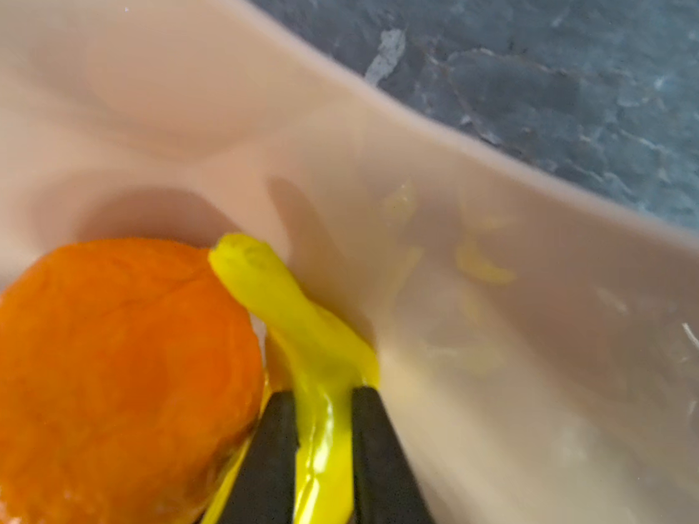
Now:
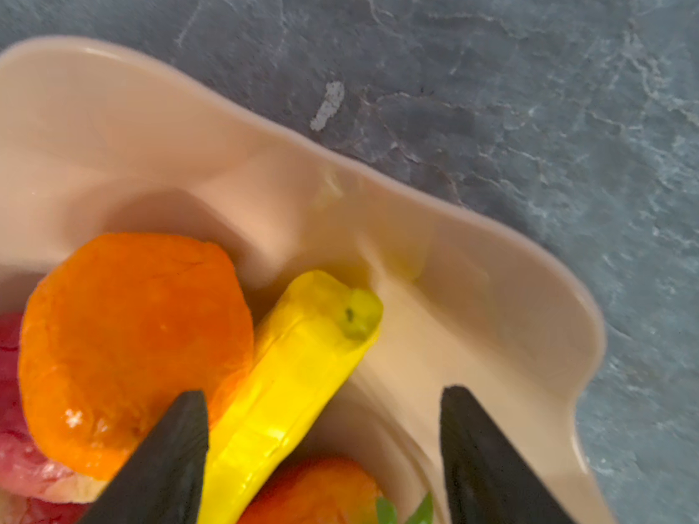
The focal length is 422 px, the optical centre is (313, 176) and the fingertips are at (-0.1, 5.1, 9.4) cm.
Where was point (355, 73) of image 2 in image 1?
[421, 19]
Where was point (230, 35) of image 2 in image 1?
out of view
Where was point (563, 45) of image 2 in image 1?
out of view
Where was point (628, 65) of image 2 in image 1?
out of view
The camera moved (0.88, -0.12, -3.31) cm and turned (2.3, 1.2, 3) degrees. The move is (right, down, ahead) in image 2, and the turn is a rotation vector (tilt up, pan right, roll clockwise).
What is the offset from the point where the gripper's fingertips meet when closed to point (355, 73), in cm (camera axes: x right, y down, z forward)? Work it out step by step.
Match in image 1: (421, 19)
Lens distortion: small
Without the rotation = (421, 19) rotated by (-2.3, -1.2, -3) degrees = (402, 34)
Shift in x = 402 - 355 = 47 px
Pixels from centre = 402 - 313 = 89 px
Depth = (focal length × move right - pixels from centre × move ahead) / shift = (422 × 0.88 - 89 × (-3.31)) / 47 = (371.36 - (-294.59)) / 47 = 665.95 / 47 = 14.2 cm
Right of the camera ≈ 1.4 cm
Down from the camera ≈ -3.2 cm
Offset = (right, down, depth) - fingertips = (1.4, -3.2, 14.2) - (-0.1, 5.1, 9.4) = (1.5, -8.3, 4.8) cm
Is that point where the fingertips would close? no
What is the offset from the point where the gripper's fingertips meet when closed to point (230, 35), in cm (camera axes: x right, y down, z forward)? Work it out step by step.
Match in image 1: out of view, so can't triangulate
Estimated depth ≈ 13.8 cm
Right of the camera ≈ -2.7 cm
Down from the camera ≈ -4.3 cm
Offset = (right, down, depth) - fingertips = (-2.7, -4.3, 13.8) - (-0.1, 5.1, 9.4) = (-2.6, -9.4, 4.4) cm
Is that point where the fingertips would close? no
